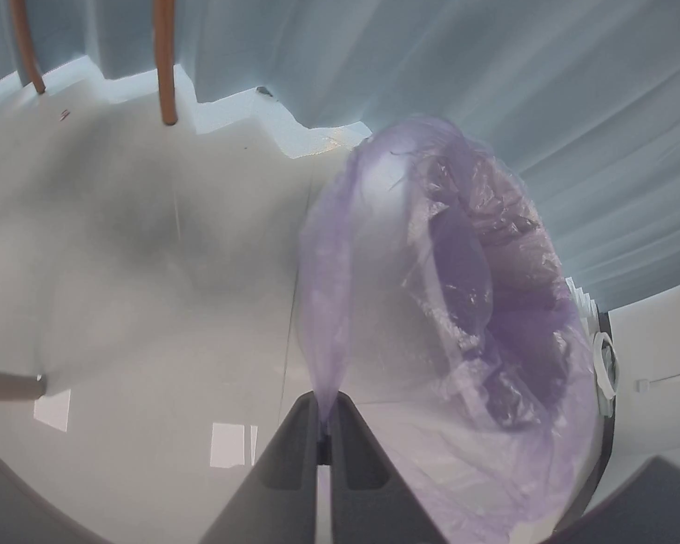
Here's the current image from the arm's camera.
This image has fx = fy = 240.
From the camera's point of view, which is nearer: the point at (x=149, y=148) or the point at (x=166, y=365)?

Of the point at (x=149, y=148) and the point at (x=166, y=365), the camera is closer to the point at (x=166, y=365).

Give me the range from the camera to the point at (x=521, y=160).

The distance between the lens and the point at (x=521, y=160) is 400 mm.

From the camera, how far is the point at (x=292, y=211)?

The point at (x=292, y=211) lies at roughly 360 mm from the camera.

